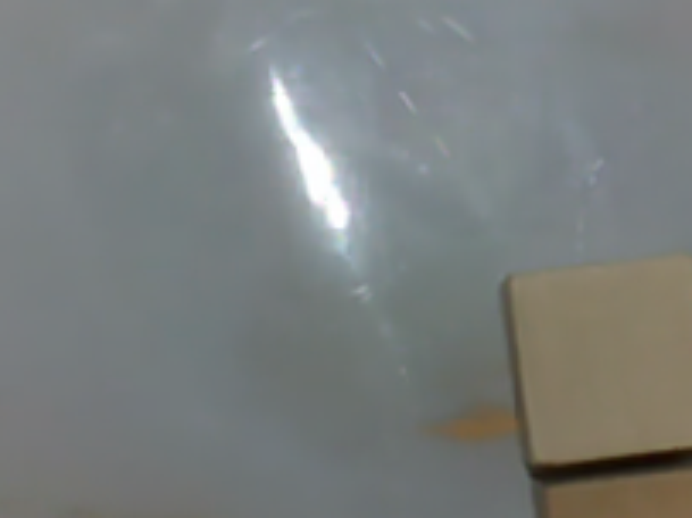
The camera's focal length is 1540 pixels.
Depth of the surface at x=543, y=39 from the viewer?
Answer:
27 cm
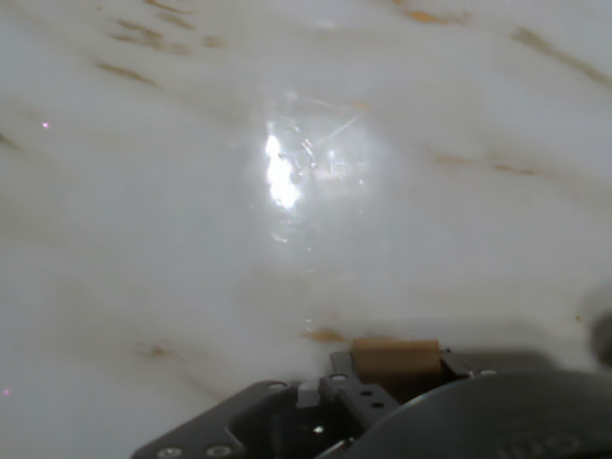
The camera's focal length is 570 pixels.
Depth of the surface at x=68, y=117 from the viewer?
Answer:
26 cm
